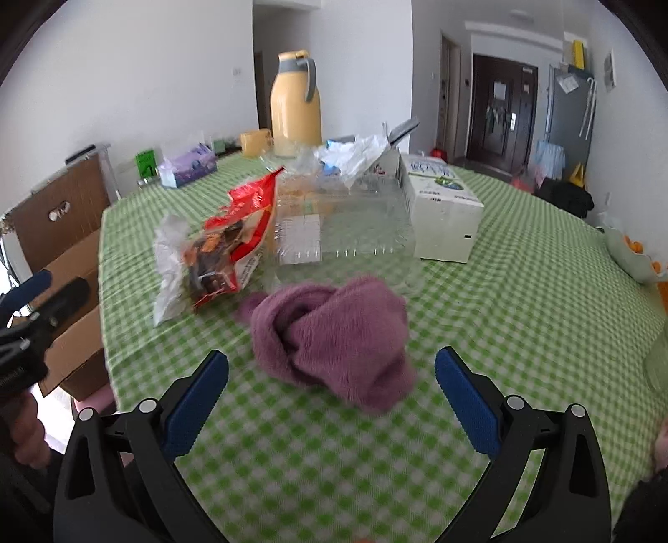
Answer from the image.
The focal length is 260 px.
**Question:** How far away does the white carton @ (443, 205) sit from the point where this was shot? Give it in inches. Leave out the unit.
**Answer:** 8.8

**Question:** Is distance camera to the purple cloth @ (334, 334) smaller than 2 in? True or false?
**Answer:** False

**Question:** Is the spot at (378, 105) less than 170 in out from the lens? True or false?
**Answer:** True

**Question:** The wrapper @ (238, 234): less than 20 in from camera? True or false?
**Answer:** True

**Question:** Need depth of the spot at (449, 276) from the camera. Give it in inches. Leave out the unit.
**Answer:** 9.5

